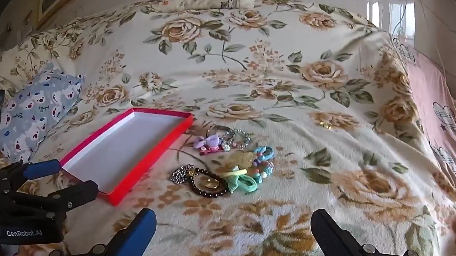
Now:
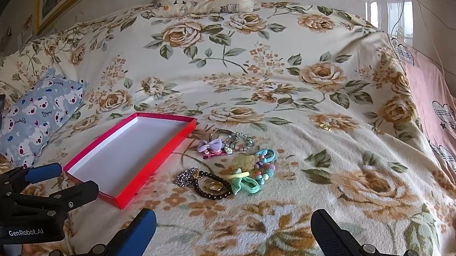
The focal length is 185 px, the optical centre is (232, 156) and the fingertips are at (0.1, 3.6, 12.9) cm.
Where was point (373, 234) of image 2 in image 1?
[374, 236]
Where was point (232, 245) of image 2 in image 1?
[228, 246]
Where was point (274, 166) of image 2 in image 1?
[273, 163]
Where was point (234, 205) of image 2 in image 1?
[231, 204]
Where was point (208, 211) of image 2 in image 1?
[203, 210]
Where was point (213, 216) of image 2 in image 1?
[208, 214]
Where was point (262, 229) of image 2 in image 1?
[259, 229]
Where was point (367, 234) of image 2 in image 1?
[367, 235]
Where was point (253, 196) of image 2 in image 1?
[251, 195]
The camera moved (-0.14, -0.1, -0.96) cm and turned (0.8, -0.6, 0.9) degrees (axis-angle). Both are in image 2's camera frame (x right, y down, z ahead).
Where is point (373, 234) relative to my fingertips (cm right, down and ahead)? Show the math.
Match in image 1: (374, 236)
Lens distortion: too large to triangulate
Depth by eye ≈ 17.0 cm
Right of the camera ≈ 18.1 cm
Down from the camera ≈ 10.1 cm
From the fingertips = (right, down, depth) - fingertips = (18.1, 10.1, 17.0) - (0.1, 3.6, 12.9) = (18.0, 6.5, 4.1) cm
Between the fingers? no
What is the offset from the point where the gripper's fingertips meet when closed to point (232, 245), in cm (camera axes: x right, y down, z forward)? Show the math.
Match in image 1: (228, 246)
Lens distortion: small
Corrected for the turn = (228, 246) rotated by (-0.8, 0.6, -0.9) degrees = (231, 249)
Parallax in y = 249 - 245 = 4 px, too small to triangulate
Depth by eye ≈ 18.7 cm
Right of the camera ≈ 0.0 cm
Down from the camera ≈ 9.9 cm
From the fingertips = (right, down, depth) - fingertips = (0.0, 9.9, 18.7) - (0.1, 3.6, 12.9) = (-0.1, 6.3, 5.8) cm
Between the fingers? no
